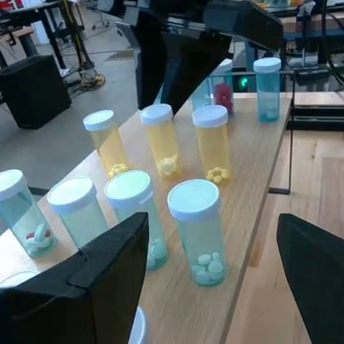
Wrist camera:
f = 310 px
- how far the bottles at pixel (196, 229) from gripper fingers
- 4.5 cm.
